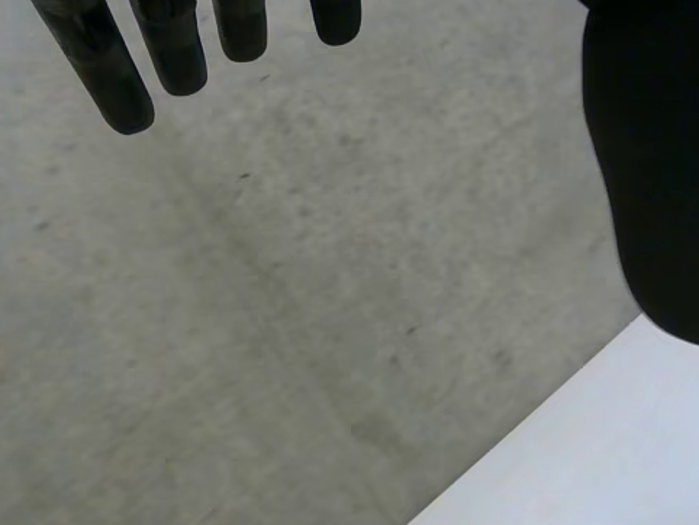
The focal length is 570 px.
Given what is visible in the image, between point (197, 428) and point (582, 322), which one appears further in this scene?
point (582, 322)

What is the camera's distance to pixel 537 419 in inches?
26.04

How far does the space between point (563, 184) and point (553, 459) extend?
0.371 m

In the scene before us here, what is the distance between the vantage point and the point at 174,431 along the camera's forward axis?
592mm

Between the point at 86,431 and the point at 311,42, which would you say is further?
the point at 311,42

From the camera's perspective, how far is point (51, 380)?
0.572m

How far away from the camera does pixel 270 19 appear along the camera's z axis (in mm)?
698

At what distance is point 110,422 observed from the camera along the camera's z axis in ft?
1.899

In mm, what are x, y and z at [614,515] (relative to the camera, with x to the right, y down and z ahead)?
(197, 189, 422)

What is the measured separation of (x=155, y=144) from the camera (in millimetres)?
637

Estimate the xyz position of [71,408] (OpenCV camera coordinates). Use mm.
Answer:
(-279, 147, 572)

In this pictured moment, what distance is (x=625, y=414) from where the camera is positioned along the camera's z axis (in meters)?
0.542

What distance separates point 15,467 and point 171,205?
30.3 centimetres

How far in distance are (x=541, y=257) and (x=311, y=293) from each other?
305mm

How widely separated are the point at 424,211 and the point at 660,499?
400 mm

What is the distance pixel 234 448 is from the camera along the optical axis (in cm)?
60.4

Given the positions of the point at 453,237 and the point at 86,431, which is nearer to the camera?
the point at 86,431

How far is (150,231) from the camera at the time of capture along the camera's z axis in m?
0.620

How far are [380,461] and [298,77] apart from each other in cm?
46.3

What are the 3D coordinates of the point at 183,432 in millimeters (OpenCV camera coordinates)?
(-173, 178, 594)

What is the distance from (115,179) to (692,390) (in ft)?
2.002
